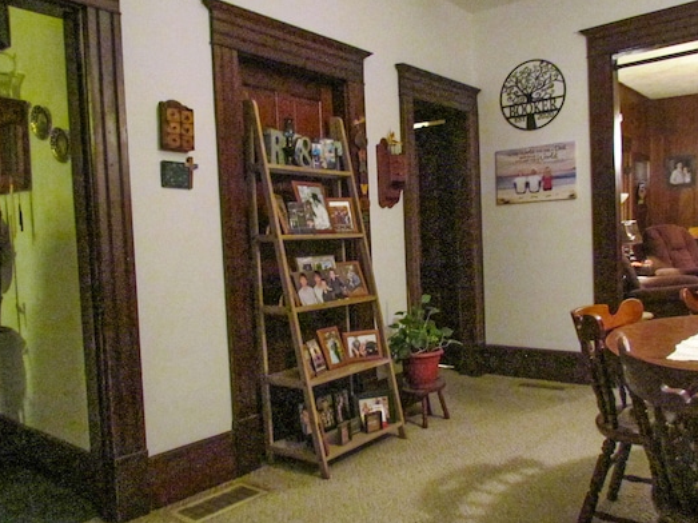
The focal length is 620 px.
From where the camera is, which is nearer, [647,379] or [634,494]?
[647,379]

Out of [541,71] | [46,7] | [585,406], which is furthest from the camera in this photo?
[541,71]

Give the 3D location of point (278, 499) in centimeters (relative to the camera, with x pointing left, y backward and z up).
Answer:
(30, -259, -101)

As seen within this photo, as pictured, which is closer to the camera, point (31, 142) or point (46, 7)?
point (46, 7)

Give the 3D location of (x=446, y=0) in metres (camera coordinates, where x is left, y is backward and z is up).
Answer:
(-0.70, -4.41, 1.86)

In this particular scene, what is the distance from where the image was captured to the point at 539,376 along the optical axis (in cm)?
447

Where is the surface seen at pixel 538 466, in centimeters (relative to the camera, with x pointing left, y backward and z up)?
(-88, -282, -95)

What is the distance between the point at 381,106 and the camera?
12.7ft

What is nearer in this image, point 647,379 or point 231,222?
point 647,379

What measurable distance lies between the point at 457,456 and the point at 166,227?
1749 mm

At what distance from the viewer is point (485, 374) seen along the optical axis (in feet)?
15.5

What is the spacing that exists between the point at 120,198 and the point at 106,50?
1.88 feet

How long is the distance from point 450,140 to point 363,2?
1.35 meters

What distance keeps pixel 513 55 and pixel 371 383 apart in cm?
264

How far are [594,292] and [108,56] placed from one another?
11.0ft

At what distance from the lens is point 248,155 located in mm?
2994

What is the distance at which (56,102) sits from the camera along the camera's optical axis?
8.92 feet

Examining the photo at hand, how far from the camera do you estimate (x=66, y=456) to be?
9.20ft

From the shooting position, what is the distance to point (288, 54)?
3.21 m

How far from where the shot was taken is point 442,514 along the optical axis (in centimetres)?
239

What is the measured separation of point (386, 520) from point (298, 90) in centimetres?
228

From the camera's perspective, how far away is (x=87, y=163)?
7.89 feet

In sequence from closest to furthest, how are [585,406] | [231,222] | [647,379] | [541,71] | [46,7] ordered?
1. [647,379]
2. [46,7]
3. [231,222]
4. [585,406]
5. [541,71]
